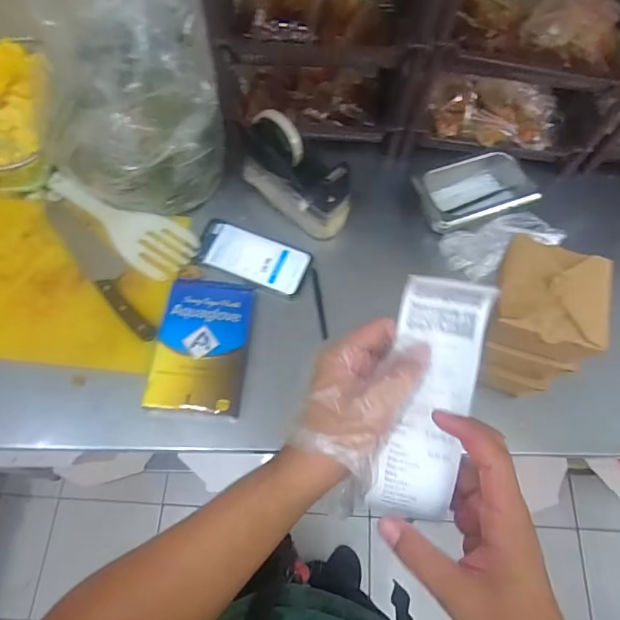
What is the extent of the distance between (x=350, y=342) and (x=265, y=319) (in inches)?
13.20

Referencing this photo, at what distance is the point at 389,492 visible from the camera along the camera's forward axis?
308mm

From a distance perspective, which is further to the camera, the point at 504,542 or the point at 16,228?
the point at 16,228

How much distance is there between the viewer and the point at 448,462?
303 millimetres

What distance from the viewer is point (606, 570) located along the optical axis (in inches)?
48.17

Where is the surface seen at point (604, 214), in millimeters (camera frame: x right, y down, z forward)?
(480, -156, 741)

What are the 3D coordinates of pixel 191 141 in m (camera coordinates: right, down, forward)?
(-0.154, -0.220, 0.592)

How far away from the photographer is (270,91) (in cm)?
75.8

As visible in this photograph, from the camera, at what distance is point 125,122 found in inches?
22.97

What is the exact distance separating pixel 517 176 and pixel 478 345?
1.574ft

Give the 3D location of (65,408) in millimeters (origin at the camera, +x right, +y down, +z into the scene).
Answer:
(-346, 140, 645)

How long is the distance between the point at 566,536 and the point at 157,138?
4.598ft

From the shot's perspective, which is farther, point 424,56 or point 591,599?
point 591,599

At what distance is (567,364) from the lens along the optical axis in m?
0.481

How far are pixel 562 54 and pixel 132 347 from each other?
2.354 ft

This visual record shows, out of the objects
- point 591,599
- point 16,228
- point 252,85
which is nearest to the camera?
point 16,228

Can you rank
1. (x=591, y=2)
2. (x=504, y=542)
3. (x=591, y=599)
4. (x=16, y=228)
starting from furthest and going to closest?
(x=591, y=599), (x=16, y=228), (x=591, y=2), (x=504, y=542)

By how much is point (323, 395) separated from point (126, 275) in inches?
17.71

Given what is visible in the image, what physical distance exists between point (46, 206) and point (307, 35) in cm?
44.6

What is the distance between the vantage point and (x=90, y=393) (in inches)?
25.84

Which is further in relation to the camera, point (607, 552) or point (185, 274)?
point (607, 552)

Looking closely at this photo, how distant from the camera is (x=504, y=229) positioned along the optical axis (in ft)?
2.138

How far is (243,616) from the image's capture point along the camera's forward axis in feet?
1.317
